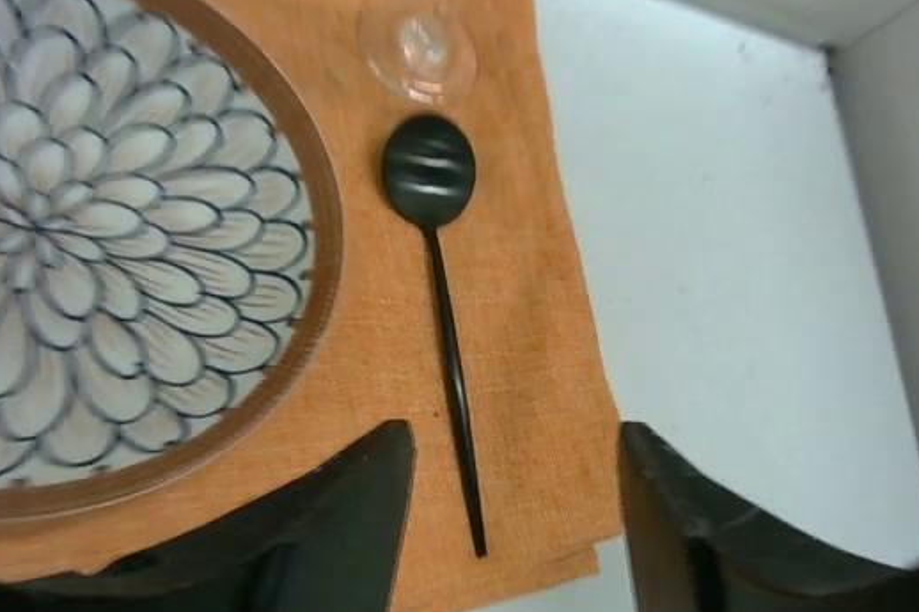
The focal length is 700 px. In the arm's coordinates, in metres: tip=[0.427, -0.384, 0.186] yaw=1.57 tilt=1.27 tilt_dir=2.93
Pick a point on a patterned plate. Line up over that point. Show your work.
Patterned plate: at (158, 281)
Going straight down, the gripper lands at: (322, 507)
Gap right in the image ≈ -0.071 m
Gap up in the image ≈ 0.080 m
Image right, in the arm's axes = (cos(yaw), sin(yaw)) = (cos(1.57), sin(1.57)) = (0.001, 1.000)
Image up, in the arm's axes = (-sin(yaw), cos(yaw)) = (-1.000, 0.001)
Move = gap right × image right + gap up × image up = -0.071 × (0.001, 1.000) + 0.080 × (-1.000, 0.001) = (-0.080, -0.071) m
Goal = tip + move = (0.427, -0.384) + (-0.080, -0.071) = (0.347, -0.455) m
Distance to move = √((-0.080)² + (-0.071)²) = 0.107 m
Lined up to begin with (within 0.02 m)? 0.107 ≥ 0.02, so no
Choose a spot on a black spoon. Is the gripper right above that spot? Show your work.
Black spoon: at (430, 160)
Going straight down, the gripper lands at: (322, 507)
Gap right in the image ≈ 0.028 m
Gap up in the image ≈ 0.158 m
Image right, in the arm's axes = (cos(yaw), sin(yaw)) = (cos(1.57), sin(1.57)) = (0.001, 1.000)
Image up, in the arm's axes = (-sin(yaw), cos(yaw)) = (-1.000, 0.001)
Move = gap right × image right + gap up × image up = 0.028 × (0.001, 1.000) + 0.158 × (-1.000, 0.001) = (-0.158, 0.028) m
Goal = tip + move = (0.427, -0.384) + (-0.158, 0.028) = (0.269, -0.356) m
Distance to move = √((-0.158)² + 0.028²) = 0.160 m
Lined up (within 0.02 m)? 0.160 ≥ 0.02, so no
